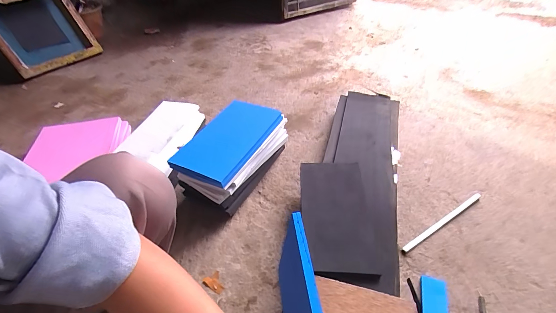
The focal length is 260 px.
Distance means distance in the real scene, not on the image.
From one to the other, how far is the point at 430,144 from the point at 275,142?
519 mm

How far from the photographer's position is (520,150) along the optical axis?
84.3 centimetres

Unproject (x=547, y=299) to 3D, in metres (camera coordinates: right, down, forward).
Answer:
(0.536, 0.285, 0.527)

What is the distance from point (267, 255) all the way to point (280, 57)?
3.466ft

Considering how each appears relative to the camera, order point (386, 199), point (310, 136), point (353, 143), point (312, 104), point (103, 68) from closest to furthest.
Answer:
point (386, 199), point (353, 143), point (310, 136), point (312, 104), point (103, 68)

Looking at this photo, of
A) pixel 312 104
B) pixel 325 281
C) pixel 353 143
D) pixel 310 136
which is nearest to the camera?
pixel 325 281

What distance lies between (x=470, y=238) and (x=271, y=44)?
1.274m

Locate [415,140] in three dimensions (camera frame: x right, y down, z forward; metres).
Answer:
(0.450, -0.052, 0.870)

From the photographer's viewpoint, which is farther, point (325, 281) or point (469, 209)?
point (469, 209)

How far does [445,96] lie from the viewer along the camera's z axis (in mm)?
1075

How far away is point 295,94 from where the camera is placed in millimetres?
1099

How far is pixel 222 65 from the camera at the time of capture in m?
1.291

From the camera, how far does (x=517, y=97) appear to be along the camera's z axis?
1076mm

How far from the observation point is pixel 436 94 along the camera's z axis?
1091mm

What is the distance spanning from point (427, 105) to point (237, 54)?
3.112ft

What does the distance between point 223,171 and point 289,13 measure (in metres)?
1.432

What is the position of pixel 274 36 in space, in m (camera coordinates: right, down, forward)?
(-0.022, -0.694, 1.529)

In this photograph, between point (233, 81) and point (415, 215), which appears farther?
point (233, 81)

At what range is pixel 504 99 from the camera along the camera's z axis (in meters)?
1.060

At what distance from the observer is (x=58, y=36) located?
4.343 feet

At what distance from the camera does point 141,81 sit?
47.82 inches

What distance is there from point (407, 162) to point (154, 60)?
1282 millimetres

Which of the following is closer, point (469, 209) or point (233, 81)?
point (469, 209)
